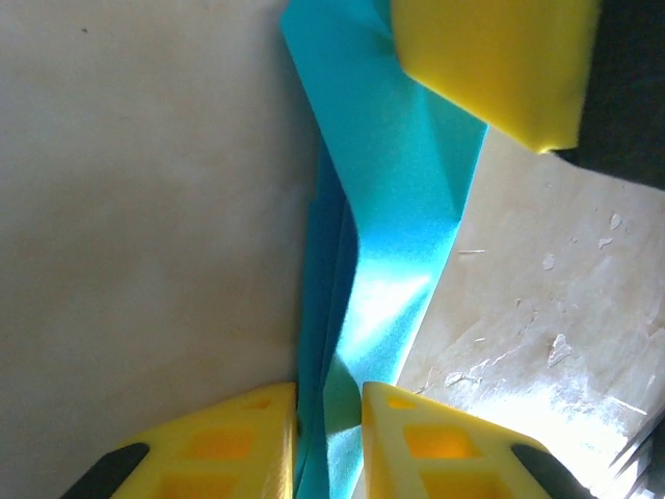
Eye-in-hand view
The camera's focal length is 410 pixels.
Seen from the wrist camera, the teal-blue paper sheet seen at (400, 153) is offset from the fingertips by 1.5 cm to the right.
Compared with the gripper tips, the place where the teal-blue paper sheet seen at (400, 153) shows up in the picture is higher.
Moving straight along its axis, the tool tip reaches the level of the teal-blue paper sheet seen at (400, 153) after 1.8 cm.
